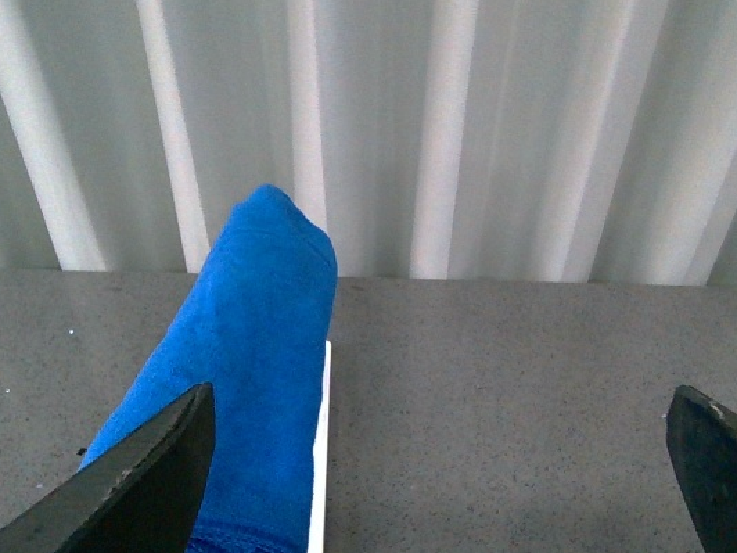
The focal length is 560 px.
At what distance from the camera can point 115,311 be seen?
627 mm

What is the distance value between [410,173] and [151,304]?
334 mm

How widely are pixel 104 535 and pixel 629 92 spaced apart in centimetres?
63.6

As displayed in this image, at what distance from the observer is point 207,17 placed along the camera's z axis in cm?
55.8

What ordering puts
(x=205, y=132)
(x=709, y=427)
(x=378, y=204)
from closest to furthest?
(x=709, y=427) < (x=205, y=132) < (x=378, y=204)

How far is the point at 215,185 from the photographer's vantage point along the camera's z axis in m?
0.638

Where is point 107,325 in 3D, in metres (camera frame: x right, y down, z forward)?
(-0.281, 0.052, 0.602)

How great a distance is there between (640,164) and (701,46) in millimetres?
137

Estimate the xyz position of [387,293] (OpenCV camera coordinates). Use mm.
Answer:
(23, 21, 676)

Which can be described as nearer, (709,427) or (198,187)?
(709,427)

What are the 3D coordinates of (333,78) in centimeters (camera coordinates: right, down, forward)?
(-3.6, -20.2, 57.1)

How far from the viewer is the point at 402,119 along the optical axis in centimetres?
61.7

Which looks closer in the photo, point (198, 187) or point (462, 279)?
point (198, 187)

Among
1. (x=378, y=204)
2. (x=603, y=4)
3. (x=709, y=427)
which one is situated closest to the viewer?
(x=709, y=427)

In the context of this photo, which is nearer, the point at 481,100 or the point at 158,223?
the point at 481,100

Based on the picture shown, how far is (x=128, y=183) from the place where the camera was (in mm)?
673

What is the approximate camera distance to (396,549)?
14.76 inches

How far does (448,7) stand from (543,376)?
1.219ft

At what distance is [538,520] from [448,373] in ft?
0.571

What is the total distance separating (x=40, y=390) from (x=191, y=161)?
0.892ft

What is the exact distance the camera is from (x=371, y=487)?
421mm

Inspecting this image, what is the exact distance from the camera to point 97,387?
0.514m

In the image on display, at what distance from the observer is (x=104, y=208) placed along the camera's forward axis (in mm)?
671
